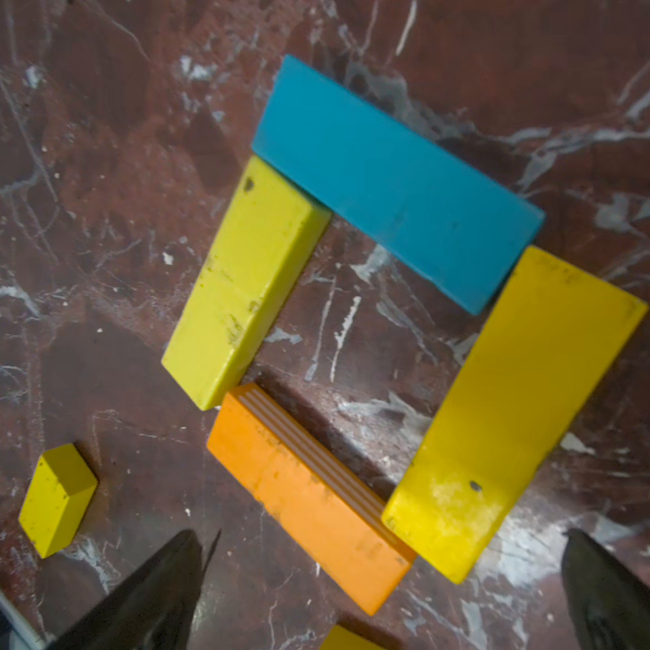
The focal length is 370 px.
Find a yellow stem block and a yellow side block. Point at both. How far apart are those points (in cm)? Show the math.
Yellow stem block: at (244, 281), depth ≈ 13.2 cm
Yellow side block: at (515, 407), depth ≈ 10.0 cm
Offset in the image plane ≈ 9.1 cm
Depth offset = 13.2 - 10.0 = 3.2 cm
Distance = sqrt(offset in the image plane^2 + depth offset^2) = sqrt(9.1^2 + 3.2^2) = 9.6 cm
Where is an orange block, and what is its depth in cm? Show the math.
Pixel: (314, 501)
Edges: (223, 401), (399, 582)
Apparent size = sqrt((399 - 223)^2 + (582 - 401)^2) = 252 px
Real size ≈ 8.7 cm
Depth = focal length * real size / apparent size = 370 * 8.7 / 252 = 12.8 cm
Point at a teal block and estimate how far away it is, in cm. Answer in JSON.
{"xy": [396, 188], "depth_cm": 10.5}
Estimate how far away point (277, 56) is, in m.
0.131
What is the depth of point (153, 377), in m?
0.181
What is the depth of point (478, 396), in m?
0.103
